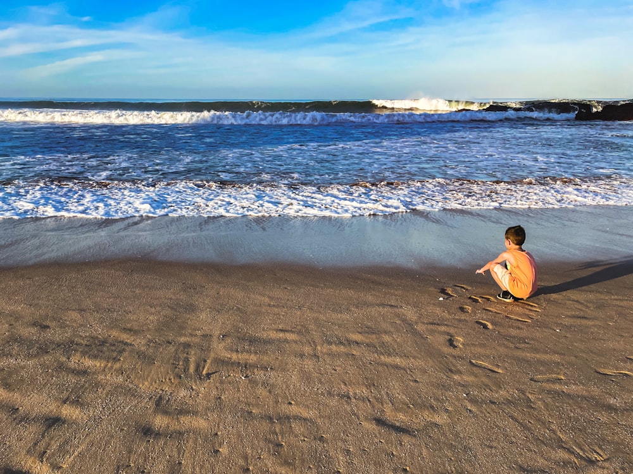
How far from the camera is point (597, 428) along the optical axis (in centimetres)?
186

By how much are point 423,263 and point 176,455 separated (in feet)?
8.85

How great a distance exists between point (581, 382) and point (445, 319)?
846 mm

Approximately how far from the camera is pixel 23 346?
7.88 ft

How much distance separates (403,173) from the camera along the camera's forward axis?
27.2 feet

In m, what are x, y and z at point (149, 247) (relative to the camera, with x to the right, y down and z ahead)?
(-1.64, 0.10, 4.13)

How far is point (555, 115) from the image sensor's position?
30.0m

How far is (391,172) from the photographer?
27.3 ft

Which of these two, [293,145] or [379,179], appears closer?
[379,179]

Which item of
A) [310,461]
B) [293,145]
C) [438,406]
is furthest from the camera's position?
[293,145]

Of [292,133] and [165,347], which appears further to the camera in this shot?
[292,133]

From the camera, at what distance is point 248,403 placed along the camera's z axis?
199 cm

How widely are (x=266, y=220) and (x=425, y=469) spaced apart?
3.79 metres

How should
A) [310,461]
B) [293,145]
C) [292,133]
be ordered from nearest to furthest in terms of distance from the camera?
1. [310,461]
2. [293,145]
3. [292,133]

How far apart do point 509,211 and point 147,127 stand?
1736 cm

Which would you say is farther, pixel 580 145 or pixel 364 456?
pixel 580 145

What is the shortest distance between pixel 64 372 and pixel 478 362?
2.22 meters

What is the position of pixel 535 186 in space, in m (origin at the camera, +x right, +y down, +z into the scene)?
(3.76, -0.87, 7.22)

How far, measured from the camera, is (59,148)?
37.2 ft

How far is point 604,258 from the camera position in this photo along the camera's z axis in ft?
13.0

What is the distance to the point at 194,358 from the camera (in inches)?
91.4

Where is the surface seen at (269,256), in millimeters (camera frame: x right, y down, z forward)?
(-442, 181, 3949)

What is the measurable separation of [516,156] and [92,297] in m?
10.6
